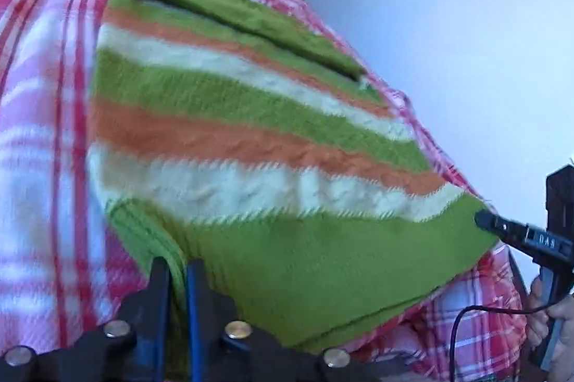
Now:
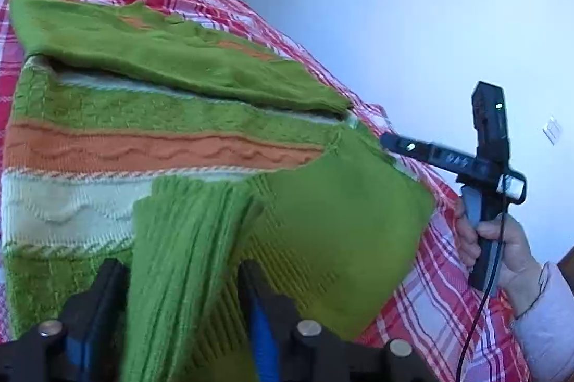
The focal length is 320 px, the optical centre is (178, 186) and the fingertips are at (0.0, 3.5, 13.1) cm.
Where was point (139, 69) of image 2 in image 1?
[194, 5]
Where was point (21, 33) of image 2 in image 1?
out of view
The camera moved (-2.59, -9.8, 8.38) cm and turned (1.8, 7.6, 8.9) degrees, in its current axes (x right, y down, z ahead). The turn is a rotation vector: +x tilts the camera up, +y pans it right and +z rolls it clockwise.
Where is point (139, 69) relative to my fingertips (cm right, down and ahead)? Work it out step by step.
Match in image 1: (194, 5)
Lens distortion: too large to triangulate
Depth ≈ 22.6 cm
Right of the camera ≈ -2.9 cm
Down from the camera ≈ -8.7 cm
Offset = (right, down, depth) - fingertips = (-2.9, -8.7, 22.6) - (0.0, 3.5, 13.1) = (-2.9, -12.2, 9.5) cm
Between the fingers? no
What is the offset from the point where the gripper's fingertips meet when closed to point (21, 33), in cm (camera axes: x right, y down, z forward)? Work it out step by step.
Match in image 1: out of view, so can't triangulate
Depth ≈ 20.9 cm
Right of the camera ≈ -12.4 cm
Down from the camera ≈ -12.1 cm
Offset = (right, down, depth) - fingertips = (-12.4, -12.1, 20.9) - (0.0, 3.5, 13.1) = (-12.4, -15.6, 7.8) cm
Between the fingers? no
